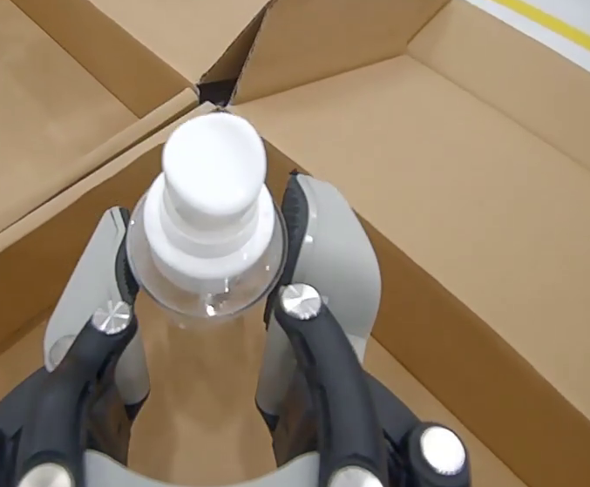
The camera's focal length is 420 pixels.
Please tell me whether the white cap at column 210, row 176 or pixel column 429, row 277 is farther from the camera.

pixel column 429, row 277

Pixel column 44, row 187 and pixel column 421, row 140: which of them is farther from the lens?

pixel column 421, row 140

what is distance of pixel column 73, row 93 to the camera
(in m)

0.273

Identify whichever of pixel column 216, row 256 and pixel column 407, row 172 lies farther from the camera.

pixel column 407, row 172

I want to know how far pixel column 444, row 222 is from the camera. (in m)

0.206

